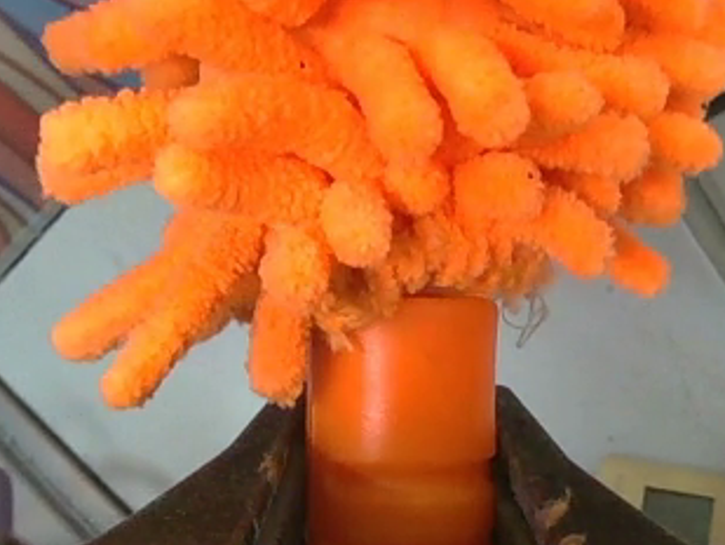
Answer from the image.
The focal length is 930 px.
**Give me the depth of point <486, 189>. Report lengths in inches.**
Its depth is about 3.9 inches.

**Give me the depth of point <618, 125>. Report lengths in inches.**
Its depth is about 4.0 inches.

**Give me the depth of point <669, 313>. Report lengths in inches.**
Its depth is about 13.6 inches.

